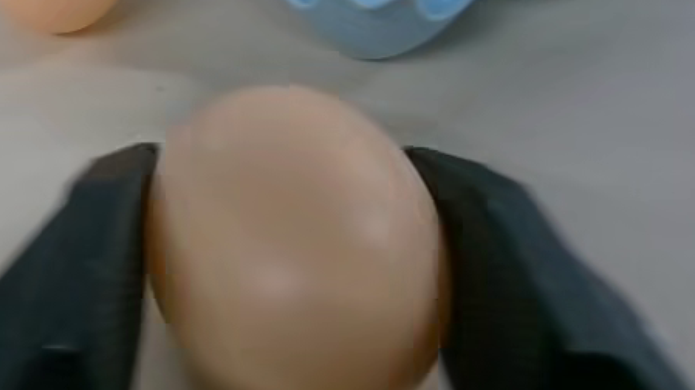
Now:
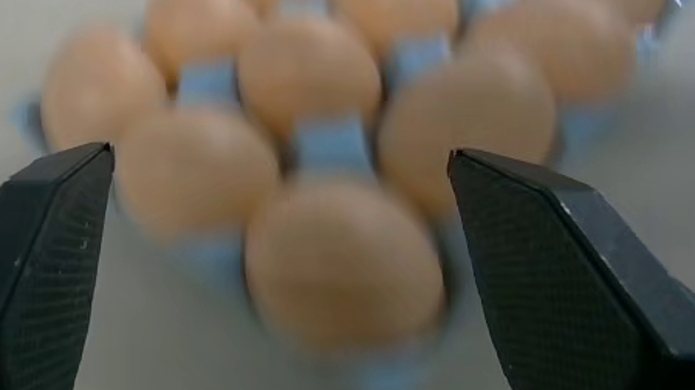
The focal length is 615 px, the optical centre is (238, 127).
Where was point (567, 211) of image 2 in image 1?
on the gripper
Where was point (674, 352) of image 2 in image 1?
on the gripper
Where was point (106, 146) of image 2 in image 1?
on the gripper
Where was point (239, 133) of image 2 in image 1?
out of view
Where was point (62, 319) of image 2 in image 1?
on the gripper
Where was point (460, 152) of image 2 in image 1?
on the gripper
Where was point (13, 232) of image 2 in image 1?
on the gripper
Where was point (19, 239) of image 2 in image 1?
on the gripper
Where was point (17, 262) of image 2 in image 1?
on the gripper
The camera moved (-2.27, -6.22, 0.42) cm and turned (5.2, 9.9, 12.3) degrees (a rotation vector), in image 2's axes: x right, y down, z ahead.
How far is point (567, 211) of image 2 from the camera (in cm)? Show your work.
Same point in image 1: it moves with the camera, so can't triangulate
Depth by eye ≈ 7.1 cm
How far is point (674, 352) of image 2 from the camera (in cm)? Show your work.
Same point in image 1: it moves with the camera, so can't triangulate
Depth by eye ≈ 5.7 cm
